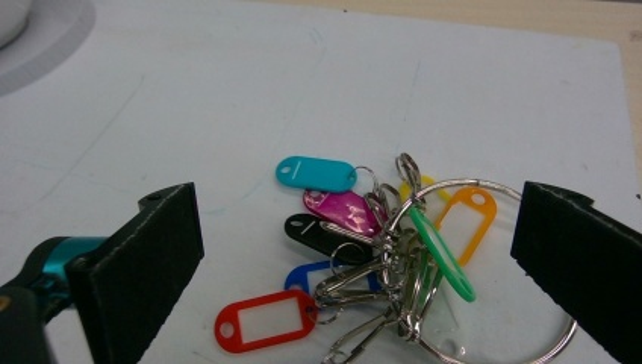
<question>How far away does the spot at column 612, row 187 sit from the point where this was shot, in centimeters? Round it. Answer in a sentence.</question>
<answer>Measured from the camera, the spot at column 612, row 187 is 17 cm away.</answer>
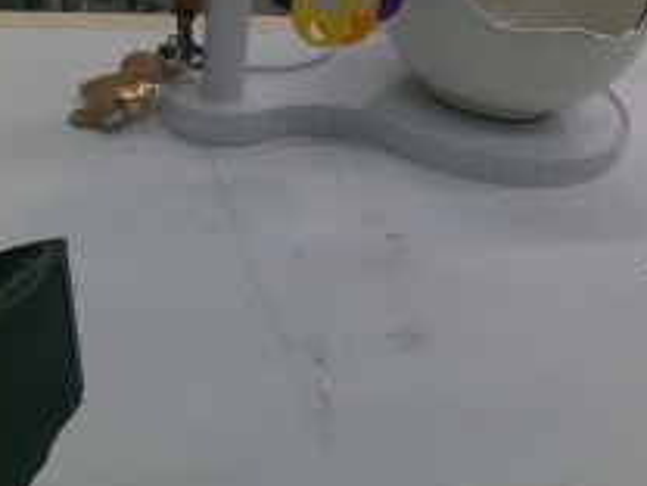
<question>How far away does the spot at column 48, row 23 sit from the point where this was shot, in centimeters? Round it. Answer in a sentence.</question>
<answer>Measured from the camera, the spot at column 48, row 23 is 43 cm away.</answer>
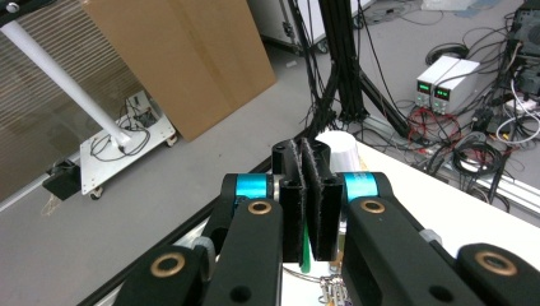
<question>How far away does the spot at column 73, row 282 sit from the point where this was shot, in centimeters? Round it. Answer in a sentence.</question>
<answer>Measured from the camera, the spot at column 73, row 282 is 134 cm away.</answer>
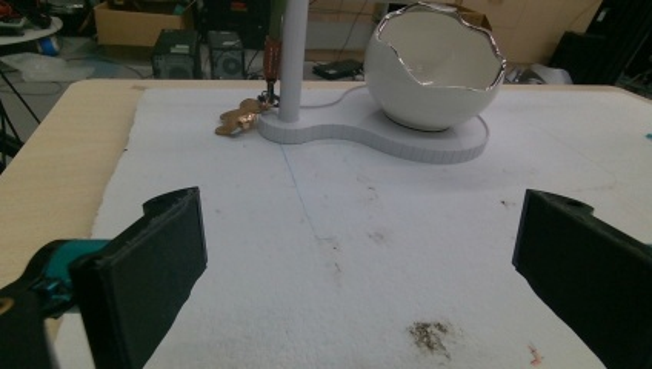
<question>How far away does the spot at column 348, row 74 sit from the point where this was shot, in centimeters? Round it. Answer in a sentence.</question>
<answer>Measured from the camera, the spot at column 348, row 74 is 227 cm away.</answer>
